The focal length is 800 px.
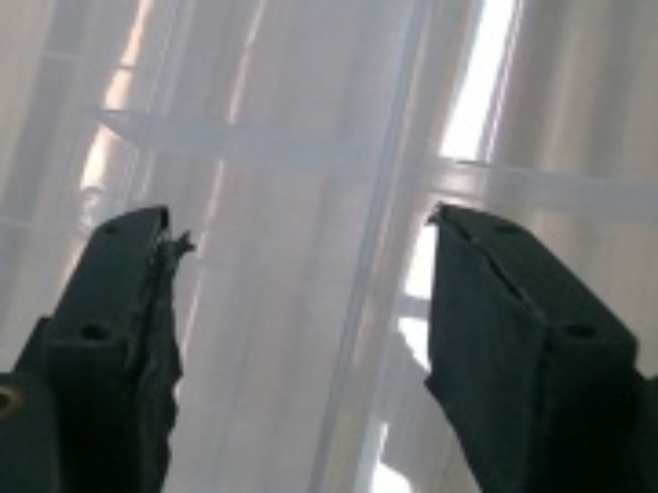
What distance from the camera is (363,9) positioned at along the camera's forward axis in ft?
1.020

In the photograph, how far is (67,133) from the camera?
336mm

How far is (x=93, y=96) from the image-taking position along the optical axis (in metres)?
0.336

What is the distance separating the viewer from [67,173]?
332 mm

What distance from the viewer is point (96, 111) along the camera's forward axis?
335mm

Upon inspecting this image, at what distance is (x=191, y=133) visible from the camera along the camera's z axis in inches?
12.64
